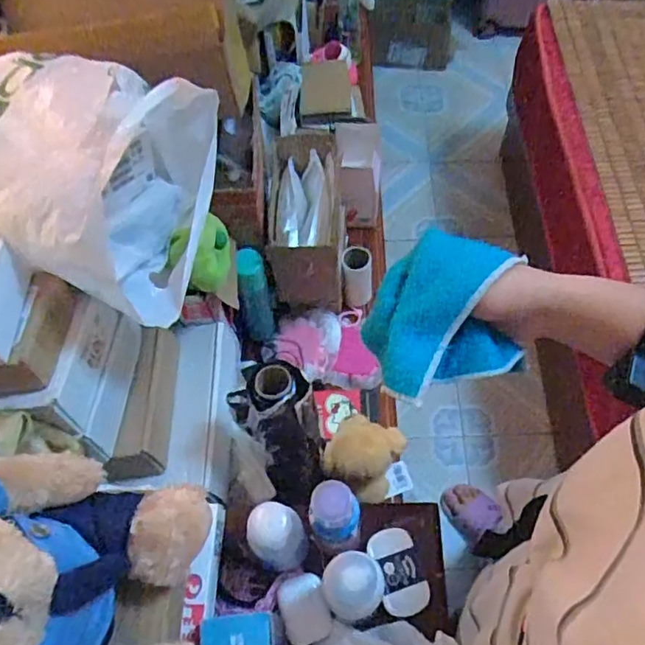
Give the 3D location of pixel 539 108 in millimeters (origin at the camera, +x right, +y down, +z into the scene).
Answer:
(533, -522, 1402)

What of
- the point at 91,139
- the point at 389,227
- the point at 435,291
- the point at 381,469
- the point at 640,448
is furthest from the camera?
the point at 389,227

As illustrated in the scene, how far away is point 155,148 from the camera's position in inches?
23.60

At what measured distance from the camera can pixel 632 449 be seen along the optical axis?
11.50 inches

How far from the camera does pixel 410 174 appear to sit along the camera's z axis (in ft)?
5.688

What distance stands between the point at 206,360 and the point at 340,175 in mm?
407

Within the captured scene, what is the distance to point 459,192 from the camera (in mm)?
1801

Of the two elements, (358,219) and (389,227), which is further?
(389,227)

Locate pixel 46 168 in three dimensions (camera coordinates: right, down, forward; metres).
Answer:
(-0.225, -0.126, 0.492)

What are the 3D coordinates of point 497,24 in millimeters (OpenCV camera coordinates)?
(717, -1213, 2357)

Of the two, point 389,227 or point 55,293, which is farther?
point 389,227

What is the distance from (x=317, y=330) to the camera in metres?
0.877

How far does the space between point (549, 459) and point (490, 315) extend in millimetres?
1095

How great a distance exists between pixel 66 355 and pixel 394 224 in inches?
53.11

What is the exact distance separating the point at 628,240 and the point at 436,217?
0.790 m

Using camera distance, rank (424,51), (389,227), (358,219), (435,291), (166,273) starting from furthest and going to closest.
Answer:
(424,51)
(389,227)
(358,219)
(166,273)
(435,291)

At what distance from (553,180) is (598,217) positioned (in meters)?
0.166

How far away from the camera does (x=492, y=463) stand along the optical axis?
1363mm

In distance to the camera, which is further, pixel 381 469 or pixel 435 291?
pixel 381 469

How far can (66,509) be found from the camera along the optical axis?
0.404 metres

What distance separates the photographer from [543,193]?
1.250 meters

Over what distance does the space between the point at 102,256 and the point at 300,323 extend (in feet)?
1.530

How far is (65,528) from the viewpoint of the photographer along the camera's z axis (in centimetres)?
39.1
